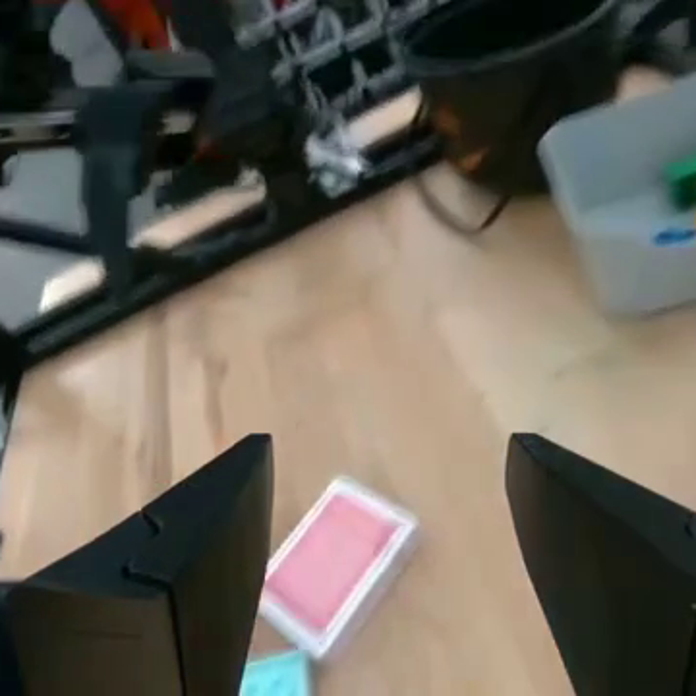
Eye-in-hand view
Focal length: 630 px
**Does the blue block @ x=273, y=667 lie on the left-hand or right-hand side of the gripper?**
left

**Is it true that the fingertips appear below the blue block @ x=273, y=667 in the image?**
no

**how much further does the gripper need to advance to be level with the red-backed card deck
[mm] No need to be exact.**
196 millimetres

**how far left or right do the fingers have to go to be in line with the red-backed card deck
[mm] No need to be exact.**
left 7 millimetres

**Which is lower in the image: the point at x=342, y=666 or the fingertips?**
the point at x=342, y=666

